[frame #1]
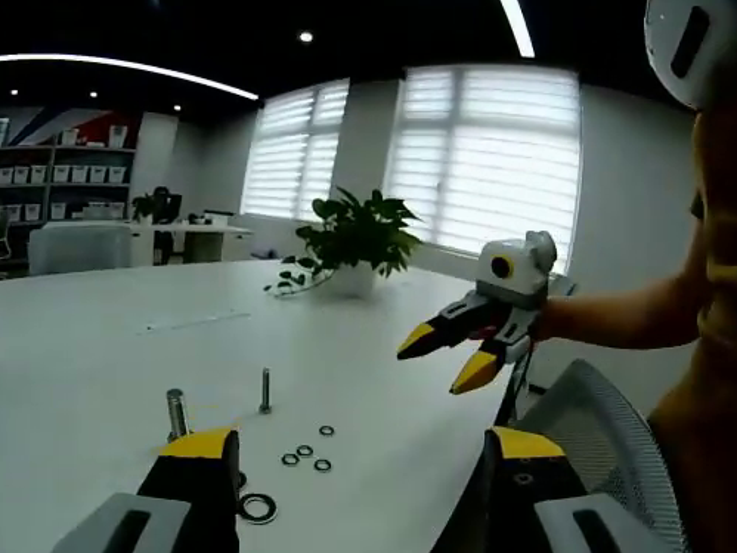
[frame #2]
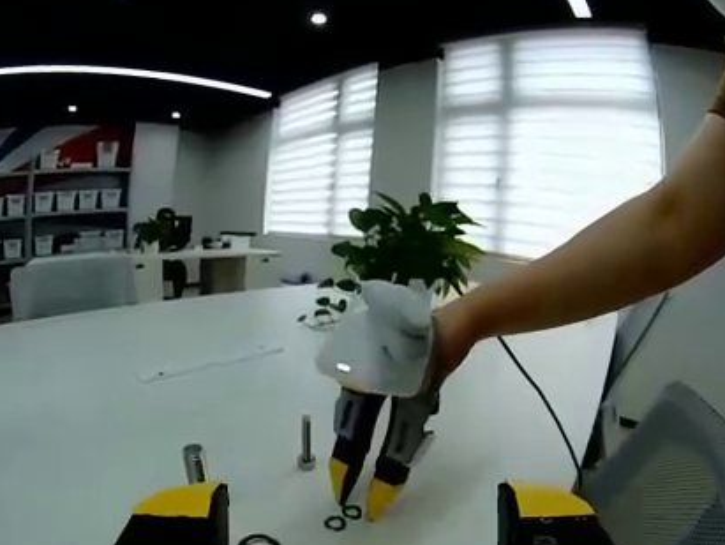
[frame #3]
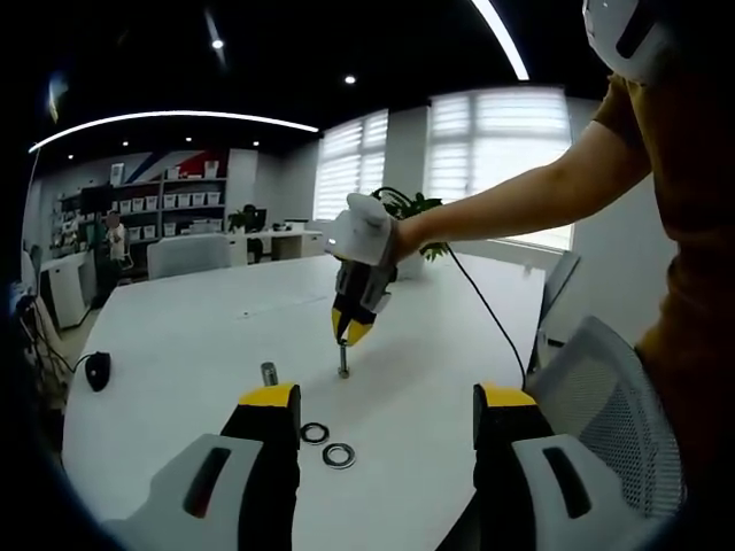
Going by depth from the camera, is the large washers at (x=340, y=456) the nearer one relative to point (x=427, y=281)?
Yes
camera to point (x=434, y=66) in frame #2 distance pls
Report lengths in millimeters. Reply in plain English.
Looking through the camera, point (x=434, y=66) in frame #2 is about 2697 millimeters away.
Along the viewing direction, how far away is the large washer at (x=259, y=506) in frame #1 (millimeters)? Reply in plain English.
The large washer at (x=259, y=506) in frame #1 lies at roughly 210 millimeters from the camera.
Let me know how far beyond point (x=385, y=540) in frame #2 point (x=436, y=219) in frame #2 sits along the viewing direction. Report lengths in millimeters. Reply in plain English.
Depth-wise, point (x=436, y=219) in frame #2 exceeds point (x=385, y=540) in frame #2 by 750 millimeters.
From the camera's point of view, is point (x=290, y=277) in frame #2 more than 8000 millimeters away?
No
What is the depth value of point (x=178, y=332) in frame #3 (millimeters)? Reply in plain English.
From where the picture was taken, point (x=178, y=332) in frame #3 is about 393 millimeters away.
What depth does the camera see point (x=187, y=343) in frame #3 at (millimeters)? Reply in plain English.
By my estimate, point (x=187, y=343) in frame #3 is 364 millimeters from the camera.
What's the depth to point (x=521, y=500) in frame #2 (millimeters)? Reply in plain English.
Point (x=521, y=500) in frame #2 has a depth from the camera of 84 millimeters.
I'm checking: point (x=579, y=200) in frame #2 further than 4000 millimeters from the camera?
No
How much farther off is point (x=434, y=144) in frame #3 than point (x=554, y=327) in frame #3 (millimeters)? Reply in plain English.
Seen from the camera, point (x=434, y=144) in frame #3 lies further off than point (x=554, y=327) in frame #3 by about 740 millimeters.
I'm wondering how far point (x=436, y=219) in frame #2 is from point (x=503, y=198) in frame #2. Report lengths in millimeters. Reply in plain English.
Point (x=503, y=198) in frame #2 and point (x=436, y=219) in frame #2 are 1619 millimeters apart.
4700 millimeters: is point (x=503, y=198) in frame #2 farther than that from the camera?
No
